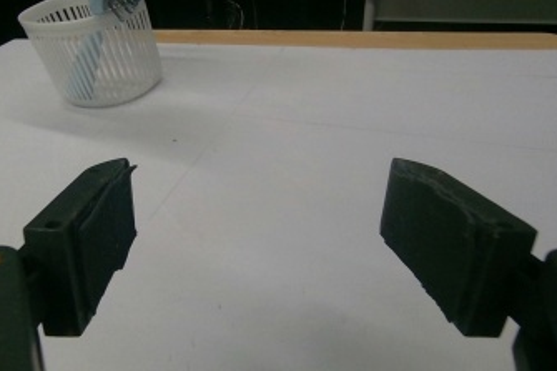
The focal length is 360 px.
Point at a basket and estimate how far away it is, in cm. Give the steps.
Position in the image: (98, 50)
Edge pixels: (45, 65), (145, 9)
Apparent size = √((145 - 45)² + (65 - 9)²) = 115 px
Physical size ≈ 11.6 cm
Depth = focal length × physical size / apparent size = 360 × 11.6 / 115 = 36.3 cm
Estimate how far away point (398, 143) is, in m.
0.266
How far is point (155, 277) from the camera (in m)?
0.214
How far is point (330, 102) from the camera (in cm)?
32.2
